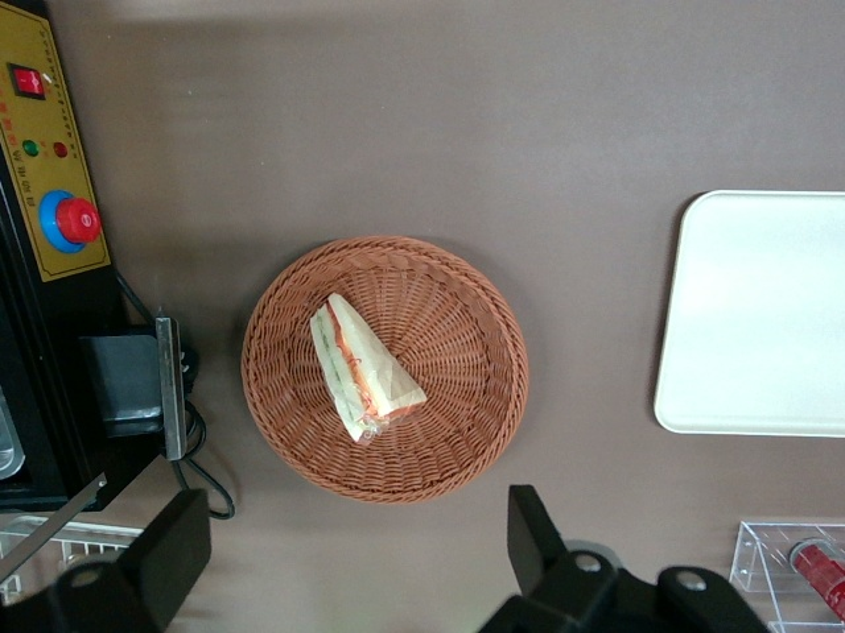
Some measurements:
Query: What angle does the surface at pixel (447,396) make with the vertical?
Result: 88 deg
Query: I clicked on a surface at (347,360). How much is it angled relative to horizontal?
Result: 46 deg
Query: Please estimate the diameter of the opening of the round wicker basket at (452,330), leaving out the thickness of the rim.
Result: 0.274 m
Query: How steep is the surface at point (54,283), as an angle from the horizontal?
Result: 89 deg
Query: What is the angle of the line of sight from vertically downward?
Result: 16 deg
